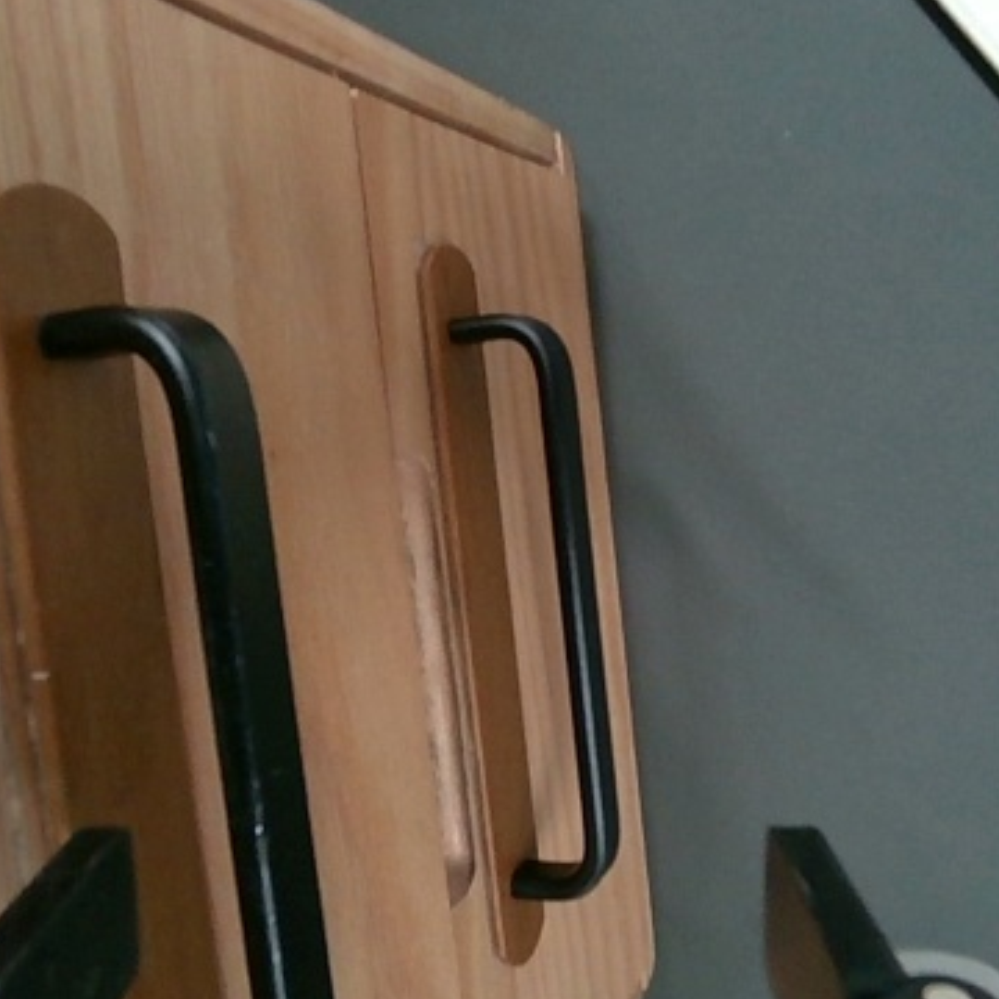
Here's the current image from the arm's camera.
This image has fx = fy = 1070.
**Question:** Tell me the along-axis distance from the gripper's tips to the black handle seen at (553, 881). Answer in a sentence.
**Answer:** Counting only the direction the gripper points, the black handle seen at (553, 881) is ahead of the jaw tips by 142 mm.

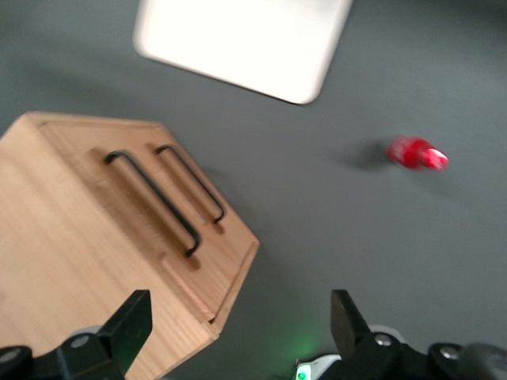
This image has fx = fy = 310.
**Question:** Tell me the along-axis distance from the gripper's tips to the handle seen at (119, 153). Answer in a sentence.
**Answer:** Counting only the direction the gripper points, the handle seen at (119, 153) is ahead of the jaw tips by 246 mm.

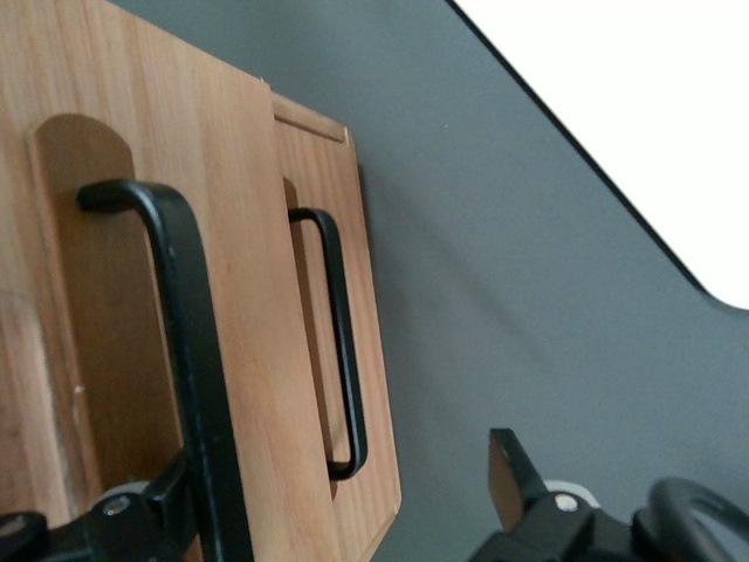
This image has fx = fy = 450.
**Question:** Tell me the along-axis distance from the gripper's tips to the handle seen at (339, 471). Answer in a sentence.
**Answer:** Counting only the direction the gripper points, the handle seen at (339, 471) is ahead of the jaw tips by 112 mm.

